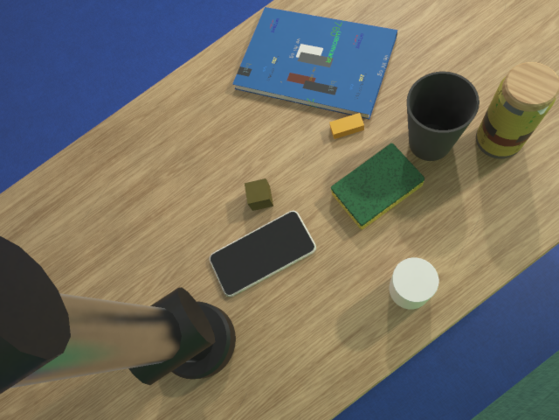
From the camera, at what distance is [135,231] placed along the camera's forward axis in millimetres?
706

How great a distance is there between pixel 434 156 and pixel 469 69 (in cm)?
16.3

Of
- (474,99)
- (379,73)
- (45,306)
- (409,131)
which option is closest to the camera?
(45,306)

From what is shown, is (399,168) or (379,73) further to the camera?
(379,73)

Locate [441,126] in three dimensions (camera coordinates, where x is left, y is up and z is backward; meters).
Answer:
(-0.232, 0.120, -0.671)

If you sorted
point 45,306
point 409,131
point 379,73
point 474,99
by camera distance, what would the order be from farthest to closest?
point 379,73 → point 409,131 → point 474,99 → point 45,306

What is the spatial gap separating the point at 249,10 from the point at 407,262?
1398 millimetres

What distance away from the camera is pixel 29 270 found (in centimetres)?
25.6

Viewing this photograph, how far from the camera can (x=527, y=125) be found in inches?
21.77

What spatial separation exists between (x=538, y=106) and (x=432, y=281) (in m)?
0.226

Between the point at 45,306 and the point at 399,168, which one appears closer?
the point at 45,306

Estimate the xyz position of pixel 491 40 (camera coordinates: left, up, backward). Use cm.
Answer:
(-32.0, 25.5, -70.7)

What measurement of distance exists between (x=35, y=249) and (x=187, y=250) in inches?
9.75

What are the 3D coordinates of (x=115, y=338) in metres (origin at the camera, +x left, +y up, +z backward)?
(0.121, -0.094, -0.345)

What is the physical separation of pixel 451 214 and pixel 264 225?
0.257 metres

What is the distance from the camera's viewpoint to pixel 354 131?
0.692 meters

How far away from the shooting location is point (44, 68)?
1.761 m

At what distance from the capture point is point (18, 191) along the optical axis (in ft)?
2.508

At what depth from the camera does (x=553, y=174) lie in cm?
62.9

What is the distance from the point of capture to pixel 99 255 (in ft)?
2.309

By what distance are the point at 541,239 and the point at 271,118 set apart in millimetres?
413

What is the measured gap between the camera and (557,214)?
0.612 meters
